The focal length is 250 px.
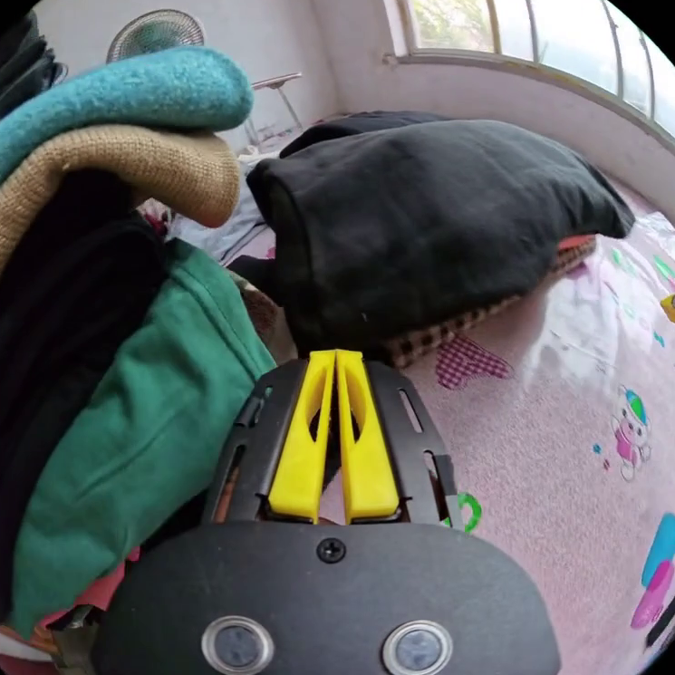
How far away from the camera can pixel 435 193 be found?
18.0 centimetres

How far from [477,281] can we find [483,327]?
128 mm

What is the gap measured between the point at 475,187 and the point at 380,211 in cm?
8.7

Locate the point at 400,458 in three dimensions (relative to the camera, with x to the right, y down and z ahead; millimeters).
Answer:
(19, 36, 70)

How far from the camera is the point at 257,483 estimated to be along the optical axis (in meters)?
0.06

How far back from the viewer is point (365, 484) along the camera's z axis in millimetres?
63

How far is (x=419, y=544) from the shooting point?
44mm

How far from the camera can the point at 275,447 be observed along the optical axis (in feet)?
0.23

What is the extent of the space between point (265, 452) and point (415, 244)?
0.17 m

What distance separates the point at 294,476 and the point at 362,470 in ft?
0.07

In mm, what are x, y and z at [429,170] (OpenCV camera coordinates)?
(81, -145, 188)

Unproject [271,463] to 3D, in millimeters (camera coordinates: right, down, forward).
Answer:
(-19, 36, 67)

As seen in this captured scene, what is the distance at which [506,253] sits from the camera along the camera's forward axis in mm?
162

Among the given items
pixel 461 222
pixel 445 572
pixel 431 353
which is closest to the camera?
pixel 445 572

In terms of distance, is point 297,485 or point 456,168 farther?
point 456,168

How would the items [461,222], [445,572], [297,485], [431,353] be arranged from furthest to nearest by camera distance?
[431,353], [461,222], [297,485], [445,572]

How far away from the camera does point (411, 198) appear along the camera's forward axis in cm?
18.6

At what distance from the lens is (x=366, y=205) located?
197 mm

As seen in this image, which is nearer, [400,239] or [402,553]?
[402,553]

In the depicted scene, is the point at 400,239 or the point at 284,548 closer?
the point at 284,548

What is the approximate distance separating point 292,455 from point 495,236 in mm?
196

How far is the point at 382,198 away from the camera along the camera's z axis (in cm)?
19.4
